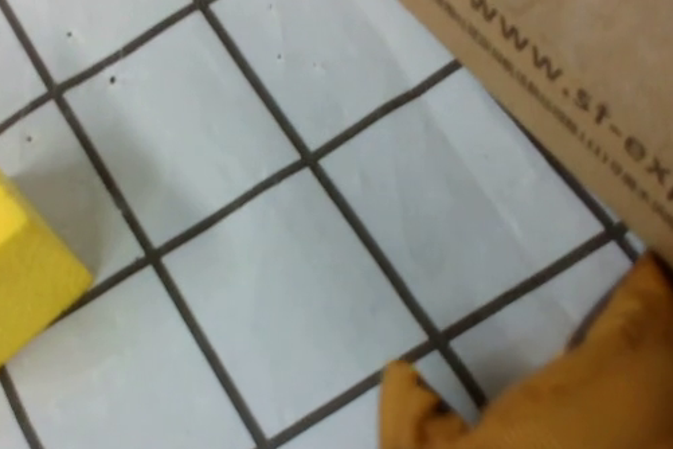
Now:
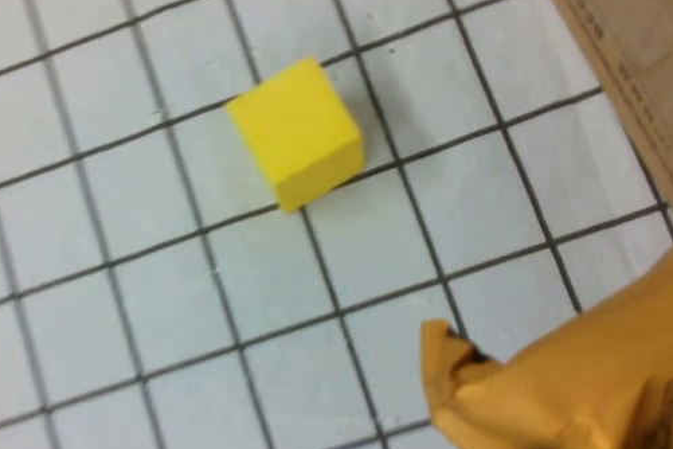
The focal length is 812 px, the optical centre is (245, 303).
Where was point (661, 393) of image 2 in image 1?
out of view
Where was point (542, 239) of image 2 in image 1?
[421, 338]
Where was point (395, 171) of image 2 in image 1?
[150, 271]
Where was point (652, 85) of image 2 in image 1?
[531, 3]
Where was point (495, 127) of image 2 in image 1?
[297, 164]
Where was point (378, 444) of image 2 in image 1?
out of view
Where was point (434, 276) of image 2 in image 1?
[250, 445]
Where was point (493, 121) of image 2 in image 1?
[294, 156]
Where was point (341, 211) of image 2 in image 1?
[69, 360]
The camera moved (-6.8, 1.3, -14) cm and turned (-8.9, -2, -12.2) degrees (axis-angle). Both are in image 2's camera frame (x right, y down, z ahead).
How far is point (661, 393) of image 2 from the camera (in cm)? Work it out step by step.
Same point in image 1: out of view, so can't triangulate
Depth by eye ≈ 10.4 cm
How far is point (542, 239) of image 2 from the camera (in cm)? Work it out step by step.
Same point in image 1: (421, 338)
Lens distortion: small
Corrected for the turn = (421, 338) rotated by (8.9, 2, 12.2) degrees = (453, 252)
Disparity in x = 453 - 542 = -89 px
Pixels from centre = 453 - 245 = 208 px
Depth = (focal length × move right - pixels from centre × move ahead) / disparity = (812 × (-6.8) - 208 × (-14)) / (-89) = (-5521.6 - (-2912)) / (-89) = -2609.6 / (-89) = 29.3 cm
